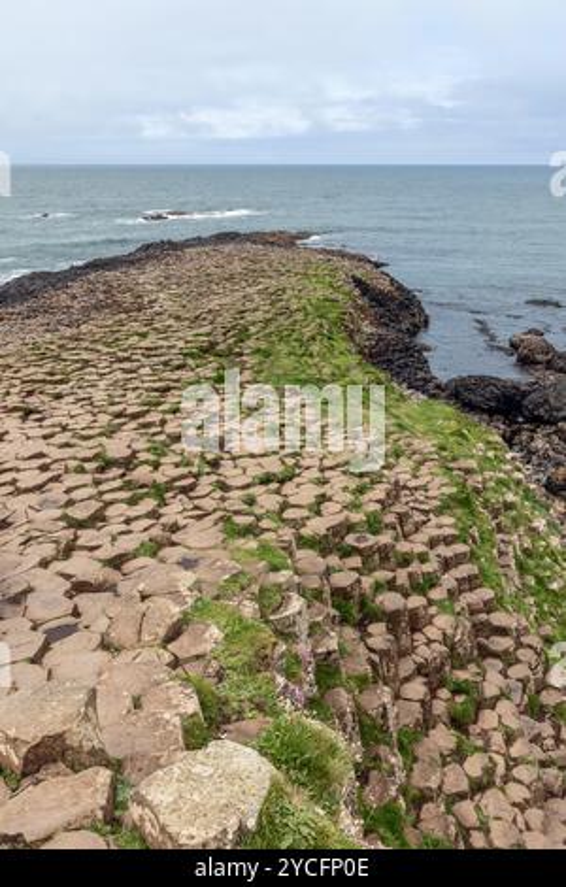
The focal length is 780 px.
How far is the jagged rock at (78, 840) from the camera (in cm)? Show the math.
Endpoints: (40, 846), (109, 846)
Real size ≈ 34.1 cm
Size in the image = 109 − 40 = 69 px
Depth = focal length × real size / size in the image = 780 × 34.1 / 69 = 385.5 cm
